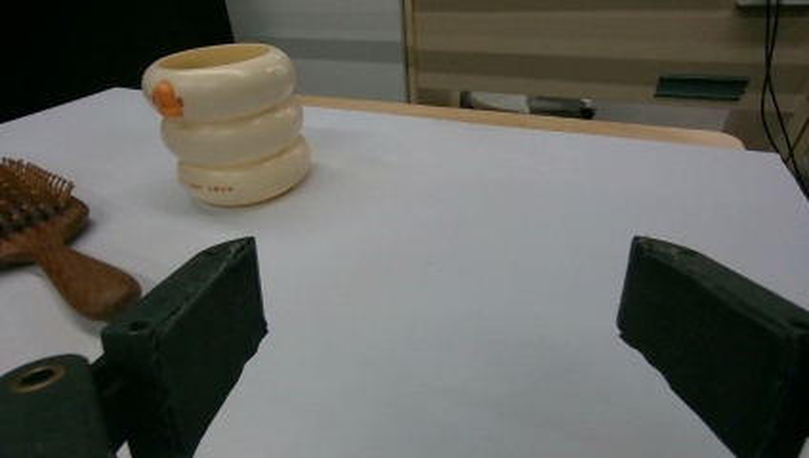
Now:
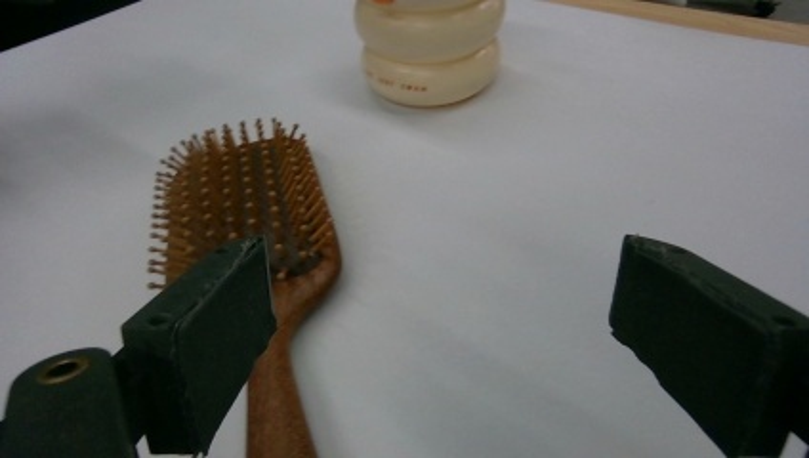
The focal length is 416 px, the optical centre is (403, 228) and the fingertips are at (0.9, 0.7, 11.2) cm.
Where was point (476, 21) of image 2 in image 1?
[276, 125]
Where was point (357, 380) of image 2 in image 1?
out of view
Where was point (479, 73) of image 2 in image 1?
[287, 170]
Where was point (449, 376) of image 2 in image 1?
out of view
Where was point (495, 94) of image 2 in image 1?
[310, 188]
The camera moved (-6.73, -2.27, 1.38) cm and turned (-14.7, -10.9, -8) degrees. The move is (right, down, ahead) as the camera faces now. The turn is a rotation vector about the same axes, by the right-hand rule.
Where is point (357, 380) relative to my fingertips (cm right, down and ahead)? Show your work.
In image 1: out of view, so can't triangulate
Depth ~ 16.9 cm
Right of the camera = (x - centre x) * depth / focal length = (357 - 403) * 16.9 / 416 = -1.9 cm
Down from the camera = (y - centre y) * depth / focal length = (380 - 228) * 16.9 / 416 = 6.2 cm
Offset = (right, down, depth) - fingertips = (-1.9, 6.2, 16.9) - (0.9, 0.7, 11.2) = (-2.8, 5.5, 5.7) cm
Between the fingers? no
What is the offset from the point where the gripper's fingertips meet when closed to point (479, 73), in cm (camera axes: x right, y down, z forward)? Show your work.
In image 1: (287, 170)
Lens distortion: small
Corrected for the turn = (287, 170) rotated by (14.7, 10.9, 8) degrees = (381, 47)
Shift in x = 381 - 479 = -98 px
Pixels from centre = 381 - 403 = -22 px
Depth = (focal length * move right - pixels from centre * move ahead) / shift = (416 * (-6.73) - (-22) * 1.38) / (-98) = (-2799.68 - (-30.36)) / (-98) = -2769.32 / (-98) = 28.3 cm
Right of the camera = (x - centre x) * depth / focal length = (479 - 403) * 28.3 / 416 = 5.2 cm
Down from the camera = (y - centre y) * depth / focal length = (73 - 228) * 28.3 / 416 = -10.5 cm
Offset = (right, down, depth) - fingertips = (5.2, -10.5, 28.3) - (0.9, 0.7, 11.2) = (4.3, -11.2, 17.1) cm
Between the fingers? no
